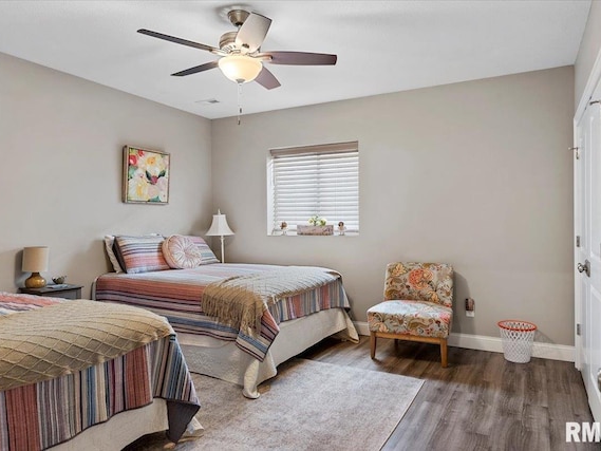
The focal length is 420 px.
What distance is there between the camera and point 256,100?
461cm

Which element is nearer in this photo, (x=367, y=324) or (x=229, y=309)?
(x=229, y=309)

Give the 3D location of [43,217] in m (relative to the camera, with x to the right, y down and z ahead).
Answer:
(-2.21, -0.07, 3.67)

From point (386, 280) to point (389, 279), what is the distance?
0.14 ft

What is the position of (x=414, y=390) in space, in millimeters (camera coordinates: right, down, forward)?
(816, 1176, 2954)

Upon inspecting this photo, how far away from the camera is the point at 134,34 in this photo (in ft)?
9.87

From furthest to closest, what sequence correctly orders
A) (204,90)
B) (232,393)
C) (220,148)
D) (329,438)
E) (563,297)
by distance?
(220,148)
(204,90)
(563,297)
(232,393)
(329,438)

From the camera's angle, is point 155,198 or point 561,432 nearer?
point 561,432

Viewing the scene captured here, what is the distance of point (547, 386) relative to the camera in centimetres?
300

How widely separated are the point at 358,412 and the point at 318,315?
4.27 feet

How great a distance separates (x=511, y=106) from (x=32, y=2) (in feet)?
12.3

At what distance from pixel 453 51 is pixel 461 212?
1489 mm

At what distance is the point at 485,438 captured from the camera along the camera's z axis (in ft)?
7.53

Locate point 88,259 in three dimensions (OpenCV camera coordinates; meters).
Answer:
(-2.02, 0.32, 4.04)

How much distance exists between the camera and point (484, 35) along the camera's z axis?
117 inches

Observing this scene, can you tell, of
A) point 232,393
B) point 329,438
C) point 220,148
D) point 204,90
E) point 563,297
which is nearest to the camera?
point 329,438

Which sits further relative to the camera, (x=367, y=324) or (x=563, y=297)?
(x=367, y=324)

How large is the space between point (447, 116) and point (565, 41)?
46.2 inches

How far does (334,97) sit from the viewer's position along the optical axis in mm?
4479

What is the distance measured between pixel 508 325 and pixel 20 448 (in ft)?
11.8

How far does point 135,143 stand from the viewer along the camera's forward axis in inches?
177

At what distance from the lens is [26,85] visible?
3.53m

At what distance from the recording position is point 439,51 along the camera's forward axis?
3246mm
